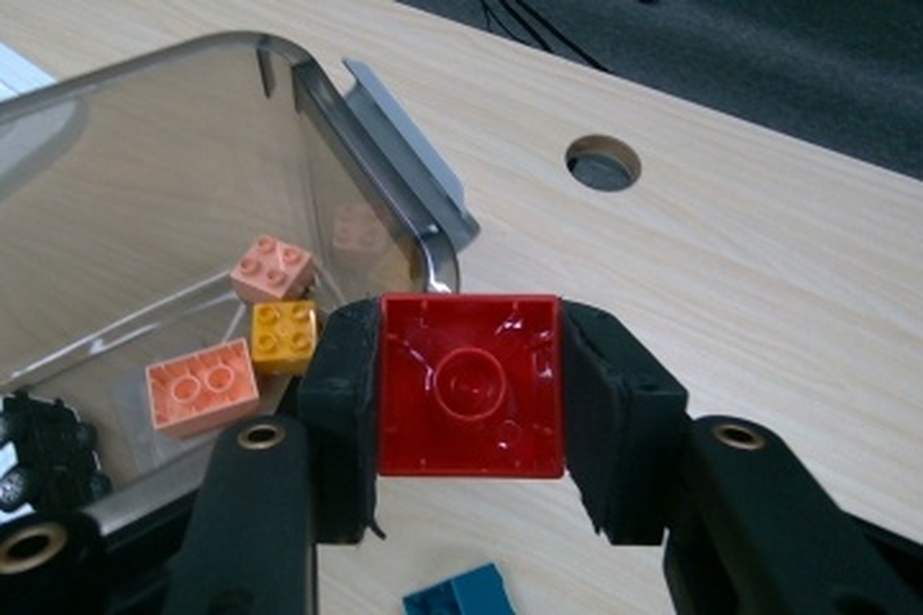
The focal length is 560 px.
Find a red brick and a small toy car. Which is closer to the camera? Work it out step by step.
Red brick: pixel (470, 385), depth: about 9.5 cm
Small toy car: pixel (24, 454), depth: about 22.7 cm
Comparison: 9.5 < 22.7
Closer: red brick
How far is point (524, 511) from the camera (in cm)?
26.2
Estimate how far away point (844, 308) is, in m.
0.315
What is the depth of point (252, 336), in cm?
27.5
